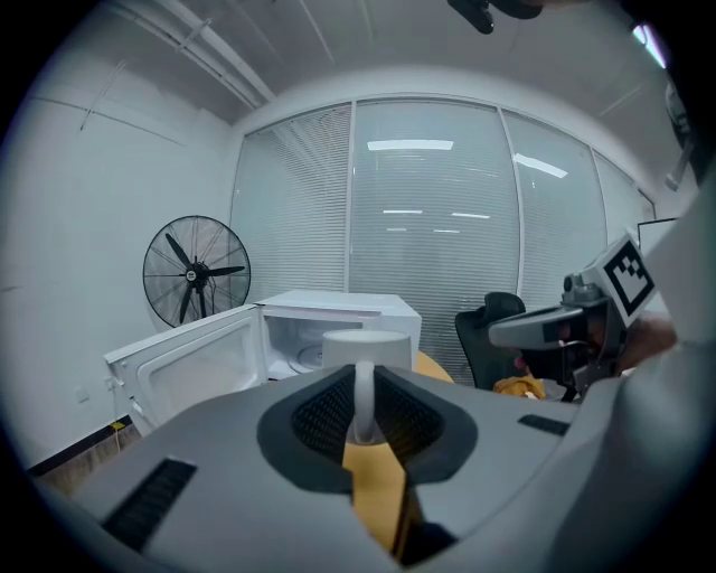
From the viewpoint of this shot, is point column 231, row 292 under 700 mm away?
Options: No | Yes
No
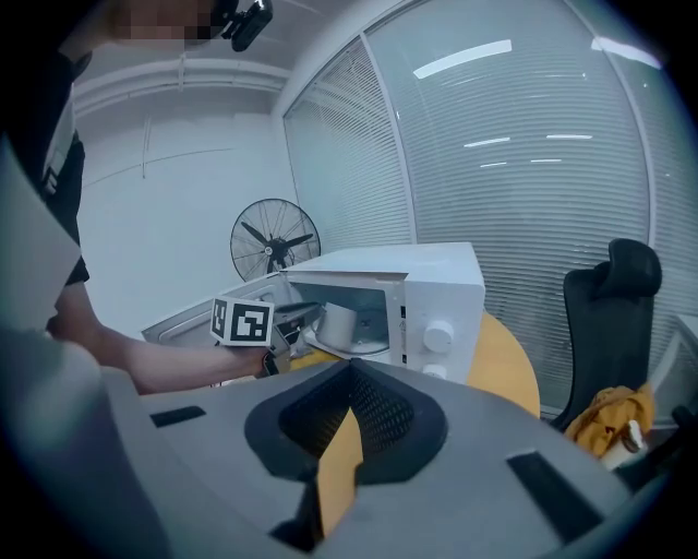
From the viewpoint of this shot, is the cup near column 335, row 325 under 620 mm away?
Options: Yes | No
Yes
